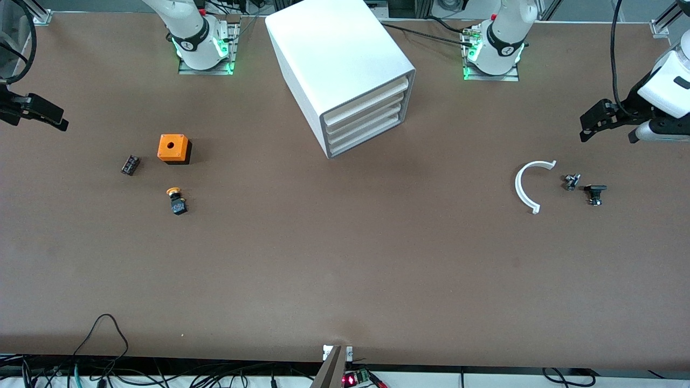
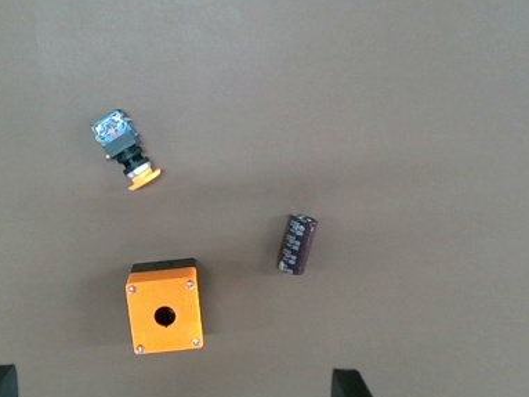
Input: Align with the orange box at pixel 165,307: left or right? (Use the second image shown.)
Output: left
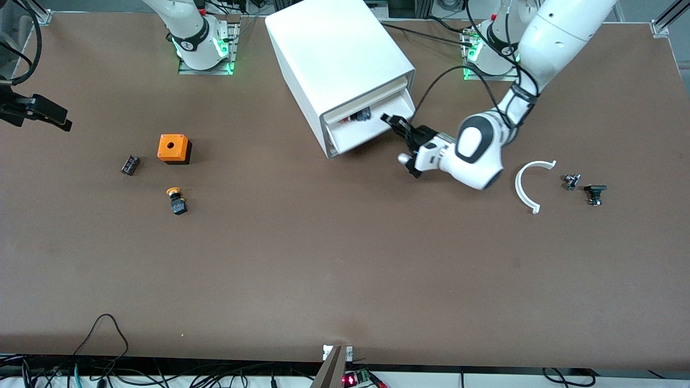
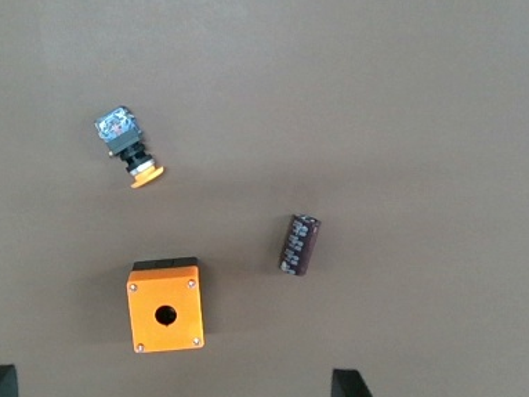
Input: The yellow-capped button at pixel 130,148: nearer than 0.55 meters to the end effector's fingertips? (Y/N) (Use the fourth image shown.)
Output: Y
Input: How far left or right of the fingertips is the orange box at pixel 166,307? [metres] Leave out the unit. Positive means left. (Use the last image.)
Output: 0.036
